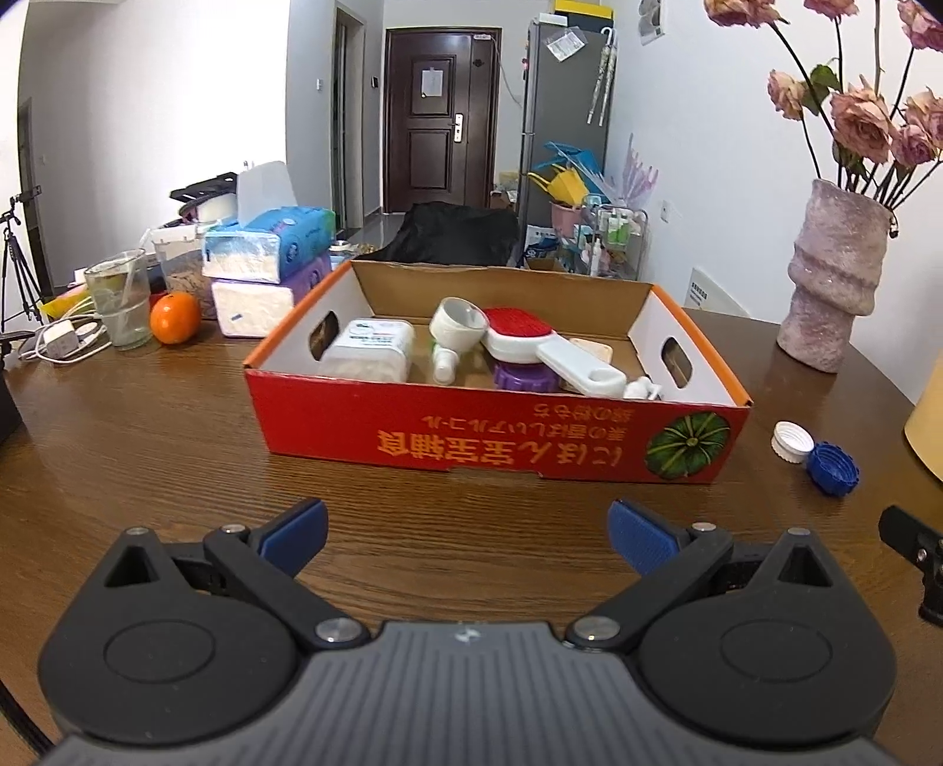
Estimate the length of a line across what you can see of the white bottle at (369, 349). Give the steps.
Real size ≈ 6.4 cm
Edges: (330, 346), (412, 353)
Size in pixels = √((412 − 330)² + (353 − 346)²) = 82 px
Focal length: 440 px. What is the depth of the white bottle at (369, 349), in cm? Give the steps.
Distance from the camera = focal length × real size / size in pixels = 440 × 6.4 / 82 = 34.3 cm
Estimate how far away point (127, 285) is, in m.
0.381
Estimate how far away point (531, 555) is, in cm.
23.3
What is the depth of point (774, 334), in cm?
52.7
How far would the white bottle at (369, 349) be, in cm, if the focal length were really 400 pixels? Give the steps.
Distance from the camera = focal length × real size / size in pixels = 400 × 6.4 / 82 = 31.2 cm
